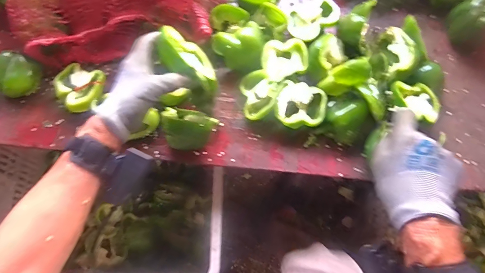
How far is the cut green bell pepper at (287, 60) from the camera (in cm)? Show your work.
Edges: (260, 60), (308, 60)
Physical size ~ 8.1 cm
Size in the image = 308 - 260 = 48 px
Focal length ~ 330 px
Distance = focal length * physical size / size in the image = 330 * 8.1 / 48 = 55.7 cm
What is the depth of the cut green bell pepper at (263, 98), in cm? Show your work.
Edges: (260, 69), (260, 119)
Physical size ~ 8.6 cm
Size in the image = 119 - 69 = 50 px
Distance = focal length * physical size / size in the image = 330 * 8.6 / 50 = 56.8 cm
